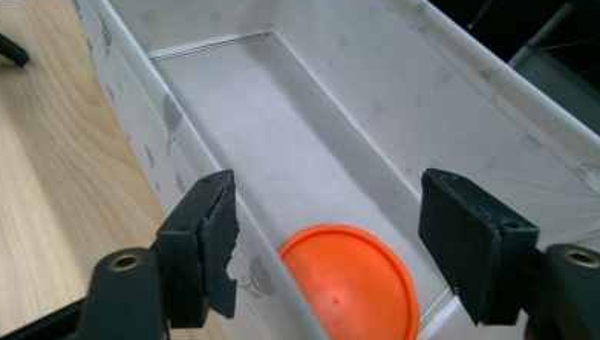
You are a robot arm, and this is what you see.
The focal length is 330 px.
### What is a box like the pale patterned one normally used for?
Storing or organizing things.

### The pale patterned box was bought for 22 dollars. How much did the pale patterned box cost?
The pale patterned box cost 22 dollars.

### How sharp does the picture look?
Slightly soft and grainy.

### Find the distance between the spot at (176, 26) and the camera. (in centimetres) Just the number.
43.1

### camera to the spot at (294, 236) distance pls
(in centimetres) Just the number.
33.4

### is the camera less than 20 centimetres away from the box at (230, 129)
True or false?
false

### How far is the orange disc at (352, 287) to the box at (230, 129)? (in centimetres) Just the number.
23.0

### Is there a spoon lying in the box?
No, there is no spoon.

